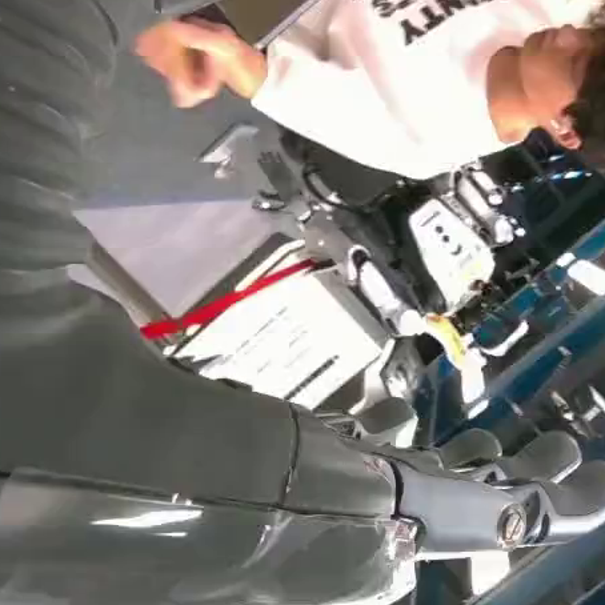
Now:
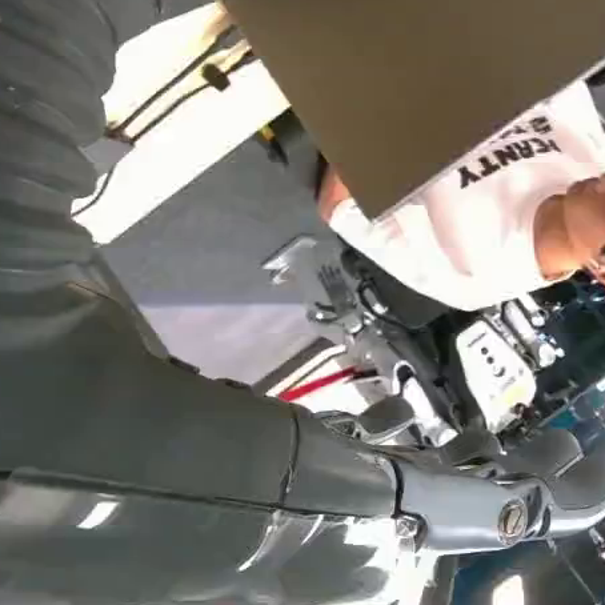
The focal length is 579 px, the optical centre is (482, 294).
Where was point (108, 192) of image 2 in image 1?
out of view
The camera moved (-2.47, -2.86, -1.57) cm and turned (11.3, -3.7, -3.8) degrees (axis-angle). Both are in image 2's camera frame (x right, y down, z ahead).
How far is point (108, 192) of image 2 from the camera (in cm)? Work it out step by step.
Match in image 1: out of view, so can't triangulate
Depth ≈ 57.0 cm
